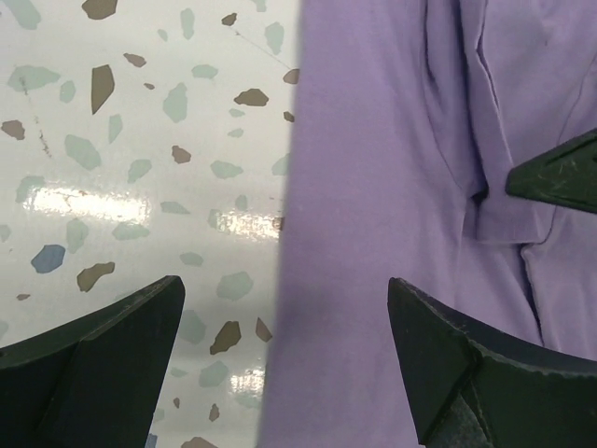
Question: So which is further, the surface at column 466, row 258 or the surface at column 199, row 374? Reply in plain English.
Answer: The surface at column 466, row 258 is the farther one.

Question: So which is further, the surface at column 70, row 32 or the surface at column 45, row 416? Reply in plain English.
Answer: The surface at column 70, row 32 is the farther one.

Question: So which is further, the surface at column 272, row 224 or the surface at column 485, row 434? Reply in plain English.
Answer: The surface at column 272, row 224 is the farther one.

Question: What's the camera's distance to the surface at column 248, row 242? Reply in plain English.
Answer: I'd estimate 200 mm.

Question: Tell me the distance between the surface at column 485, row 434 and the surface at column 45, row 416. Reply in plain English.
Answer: Straight line: 86 mm.

